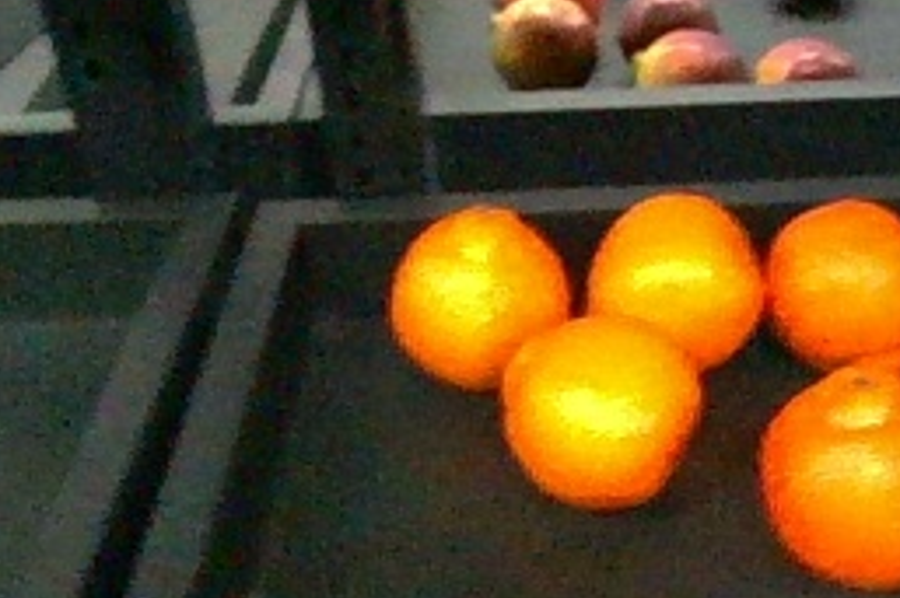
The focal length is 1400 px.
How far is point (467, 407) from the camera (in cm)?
74.7
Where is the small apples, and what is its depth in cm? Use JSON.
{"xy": [667, 22], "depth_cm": 106.8}
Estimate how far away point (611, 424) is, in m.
0.64
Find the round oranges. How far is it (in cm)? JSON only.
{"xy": [604, 407], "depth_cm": 64.0}
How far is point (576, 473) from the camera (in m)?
0.65
